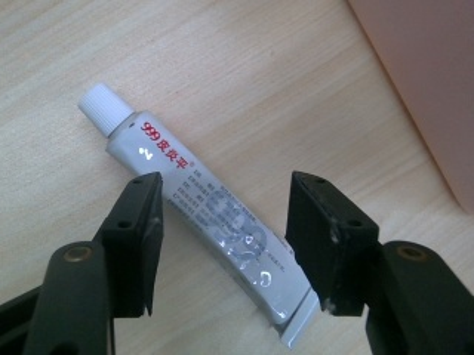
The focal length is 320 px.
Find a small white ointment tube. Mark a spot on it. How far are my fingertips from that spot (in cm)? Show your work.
Where the fingertips would meet: at (223, 199), depth ≈ 11.4 cm
Small white ointment tube: at (251, 252), depth ≈ 12.8 cm
Forward = object depth - fingertip depth = 12.8 - 11.4 = 1.4 cm
Right of the fingertips ≈ 1.2 cm
Down from the fingertips ≈ 2.2 cm
Straight-line distance = √(forward² + right² + down²) = √(1.4² + 1.2² + 2.2²) = 2.9 cm
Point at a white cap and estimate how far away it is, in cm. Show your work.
Position in the image: (104, 107)
Edge pixels: (89, 91), (119, 123)
Size in pixels = √((119 - 89)² + (123 - 91)²) = 44 px
True size ≈ 1.6 cm
Depth = focal length · true size / size in pixels = 320 · 1.6 / 44 = 11.6 cm
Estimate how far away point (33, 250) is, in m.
0.13
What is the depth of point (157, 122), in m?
0.12
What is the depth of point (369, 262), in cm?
7.2
